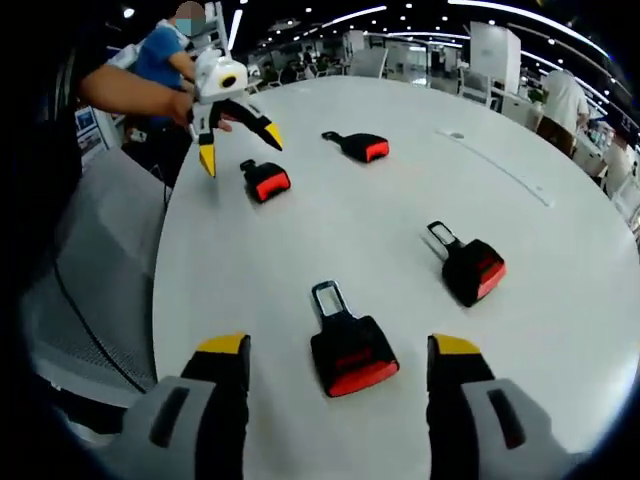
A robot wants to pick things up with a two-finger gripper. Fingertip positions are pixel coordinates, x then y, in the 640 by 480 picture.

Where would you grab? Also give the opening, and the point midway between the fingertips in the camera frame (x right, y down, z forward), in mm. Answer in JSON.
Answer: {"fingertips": [[425, 246], [505, 284]], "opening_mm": 89, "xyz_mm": [125, 18, 160]}

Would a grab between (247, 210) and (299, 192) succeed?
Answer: No

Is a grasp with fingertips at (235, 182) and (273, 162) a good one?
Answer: No

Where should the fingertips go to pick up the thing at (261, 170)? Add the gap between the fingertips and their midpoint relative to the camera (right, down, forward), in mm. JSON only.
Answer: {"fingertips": [[244, 194], [289, 176]], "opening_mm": 69, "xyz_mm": [-86, -84, 278]}

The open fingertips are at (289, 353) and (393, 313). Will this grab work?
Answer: Yes

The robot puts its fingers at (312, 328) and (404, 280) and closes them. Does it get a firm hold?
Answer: No

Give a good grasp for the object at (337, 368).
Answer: [[297, 347], [383, 314]]

